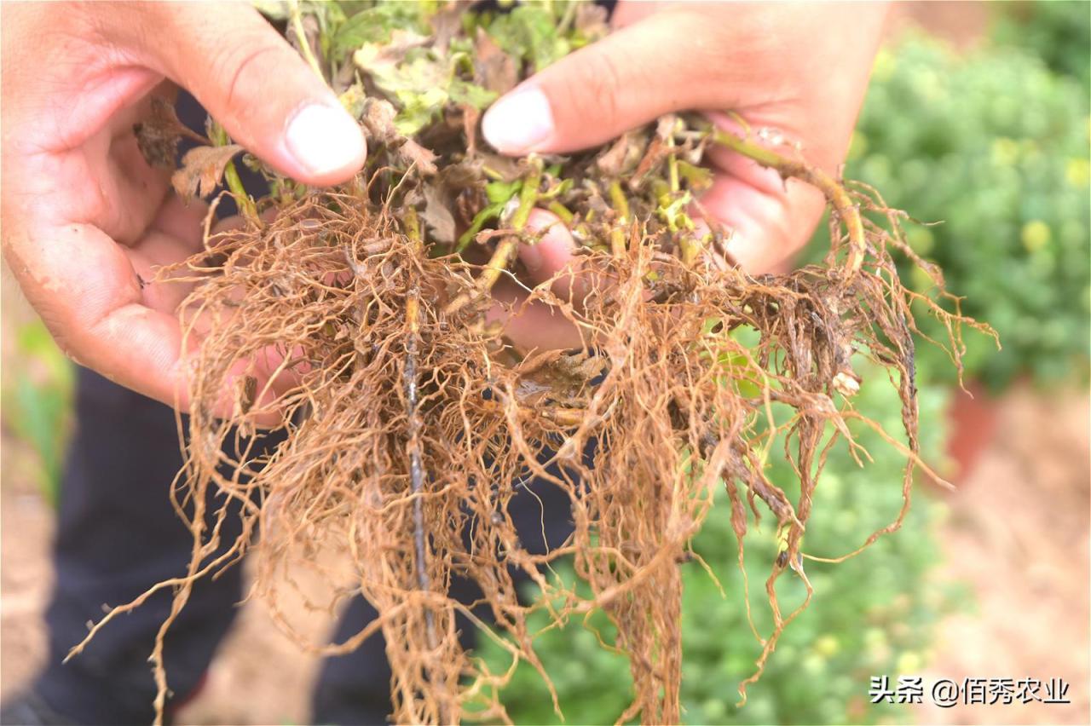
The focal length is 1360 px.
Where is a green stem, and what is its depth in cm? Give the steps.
Location: (813, 180)
Opposite edges: (716, 131), (866, 240)
Size in pixels = √((866 - 716)² + (240 - 131)²) = 185 px
Real size ≈ 4.0 cm
Distance = focal length × real size / size in pixels = 1360 × 4.0 / 185 = 29.4 cm
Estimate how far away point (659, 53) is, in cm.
30.9
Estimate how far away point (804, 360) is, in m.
0.267
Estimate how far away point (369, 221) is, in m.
0.279
